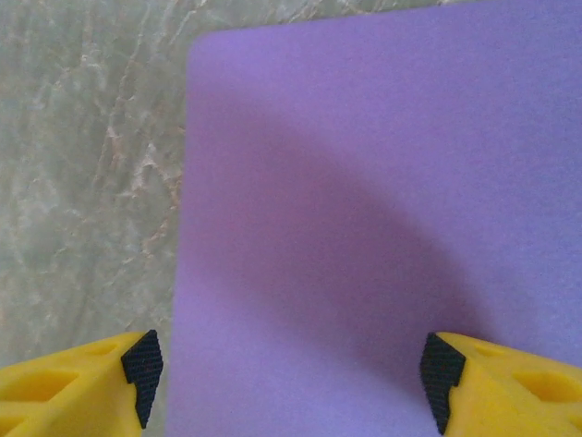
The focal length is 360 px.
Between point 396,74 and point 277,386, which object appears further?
point 277,386

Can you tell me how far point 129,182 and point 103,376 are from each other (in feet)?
0.364

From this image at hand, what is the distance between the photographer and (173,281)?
0.494 ft

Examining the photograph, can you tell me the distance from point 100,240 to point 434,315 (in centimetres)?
15.9

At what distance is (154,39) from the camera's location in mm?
148

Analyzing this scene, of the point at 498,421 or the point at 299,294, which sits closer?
the point at 498,421

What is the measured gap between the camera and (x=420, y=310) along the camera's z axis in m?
0.097

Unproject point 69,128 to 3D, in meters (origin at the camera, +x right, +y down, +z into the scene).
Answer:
(-0.118, -0.048, 0.191)

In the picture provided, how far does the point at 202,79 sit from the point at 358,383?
11.7 cm

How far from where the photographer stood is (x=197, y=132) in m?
0.136

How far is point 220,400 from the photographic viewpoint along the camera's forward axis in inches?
5.43

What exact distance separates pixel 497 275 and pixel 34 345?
27.0cm

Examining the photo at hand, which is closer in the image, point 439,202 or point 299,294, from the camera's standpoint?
point 439,202

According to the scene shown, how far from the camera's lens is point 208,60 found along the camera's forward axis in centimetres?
13.1

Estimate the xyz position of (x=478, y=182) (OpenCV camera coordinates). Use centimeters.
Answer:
(4.6, -0.9, 8.8)

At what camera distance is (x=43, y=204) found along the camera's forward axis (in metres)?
0.215

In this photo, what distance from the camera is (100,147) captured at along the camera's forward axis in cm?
17.6
